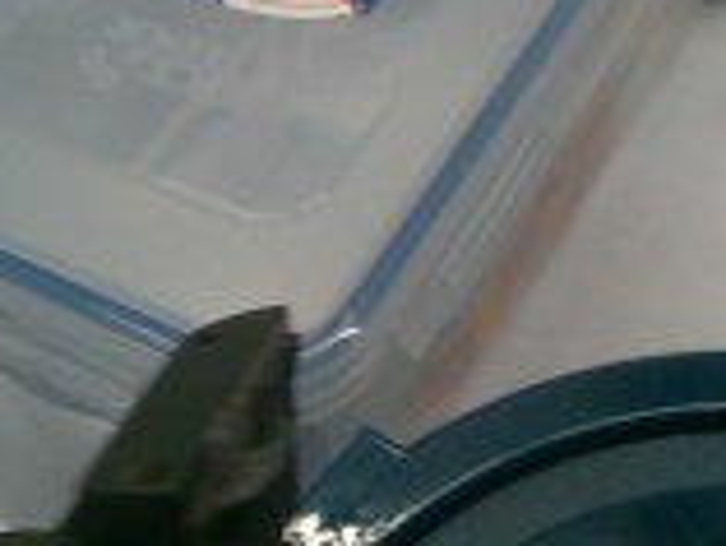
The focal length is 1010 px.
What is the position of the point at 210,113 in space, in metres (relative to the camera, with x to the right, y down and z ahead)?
(-0.027, -0.029, 0.189)

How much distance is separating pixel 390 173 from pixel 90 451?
4.05 inches

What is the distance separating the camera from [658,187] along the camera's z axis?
0.24 meters

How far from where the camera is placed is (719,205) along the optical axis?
236 mm

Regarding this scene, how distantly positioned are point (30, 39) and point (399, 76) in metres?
0.08

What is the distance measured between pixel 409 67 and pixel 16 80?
0.08 meters

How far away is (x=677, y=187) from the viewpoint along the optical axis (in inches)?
9.53

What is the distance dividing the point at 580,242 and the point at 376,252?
0.288 feet

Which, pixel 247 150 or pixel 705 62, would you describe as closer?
pixel 247 150

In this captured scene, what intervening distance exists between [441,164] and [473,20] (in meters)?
0.04

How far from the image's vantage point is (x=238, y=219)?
174mm

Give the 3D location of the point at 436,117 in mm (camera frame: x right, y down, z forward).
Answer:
(14, -27, 180)

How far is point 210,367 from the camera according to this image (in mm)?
90

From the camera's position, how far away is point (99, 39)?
0.677 feet

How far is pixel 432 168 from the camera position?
0.17 m

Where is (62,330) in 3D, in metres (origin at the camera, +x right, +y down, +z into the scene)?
(-0.050, 0.010, 0.174)

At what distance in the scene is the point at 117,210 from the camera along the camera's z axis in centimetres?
17.9

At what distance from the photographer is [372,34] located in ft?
0.64

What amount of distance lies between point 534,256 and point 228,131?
0.281 ft

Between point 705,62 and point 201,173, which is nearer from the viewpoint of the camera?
point 201,173
